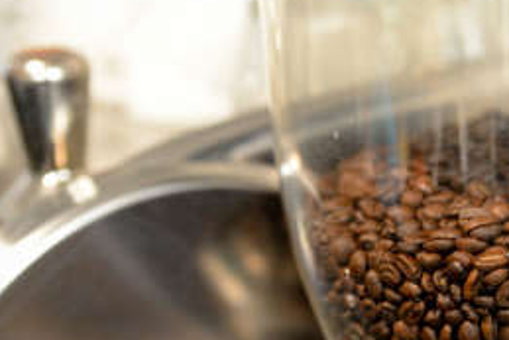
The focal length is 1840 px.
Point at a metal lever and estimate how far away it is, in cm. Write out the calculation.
Position in the image: (52, 109)
Edges: (44, 50), (59, 179)
Span in pixels = sqrt((59 - 44)^2 + (179 - 50)^2) = 130 px
Actual span: about 5.5 cm
Depth = focal length * actual span / span in pixels = 1840 * 5.5 / 130 = 77.8 cm
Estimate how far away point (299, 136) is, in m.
0.674
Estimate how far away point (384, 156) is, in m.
0.649
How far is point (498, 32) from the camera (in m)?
0.703
